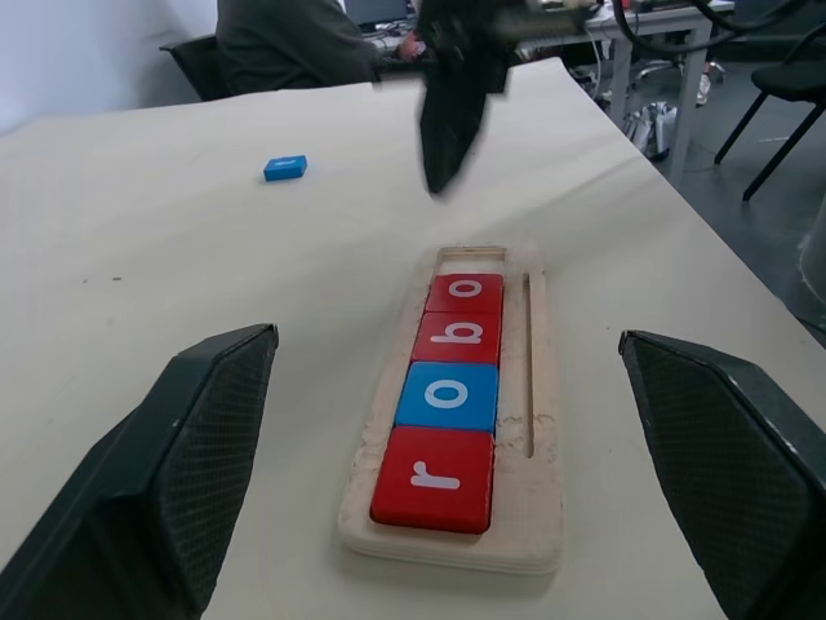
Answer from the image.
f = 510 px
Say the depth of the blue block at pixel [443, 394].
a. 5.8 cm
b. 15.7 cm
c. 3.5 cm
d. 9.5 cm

b. 15.7 cm

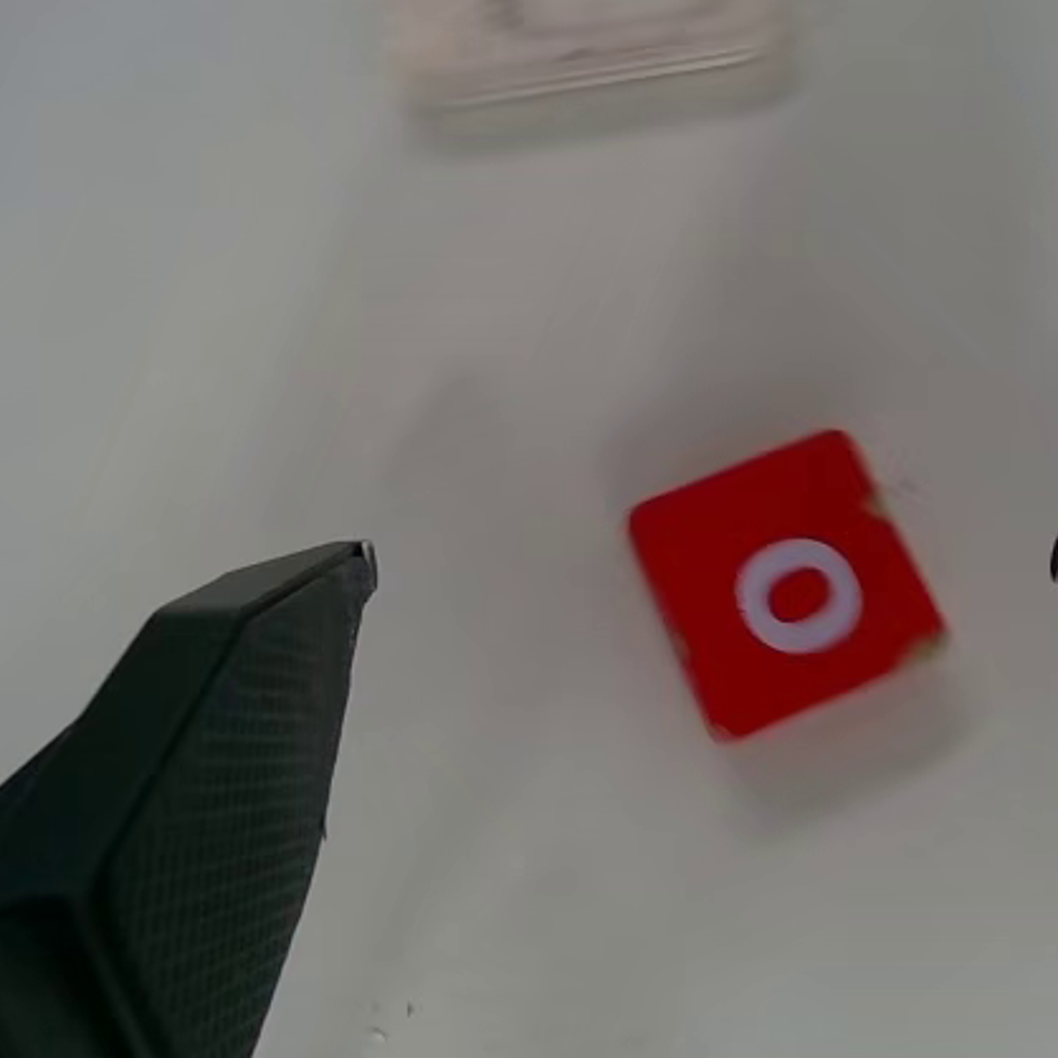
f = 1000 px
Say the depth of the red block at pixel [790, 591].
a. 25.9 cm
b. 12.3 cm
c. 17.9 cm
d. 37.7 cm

b. 12.3 cm

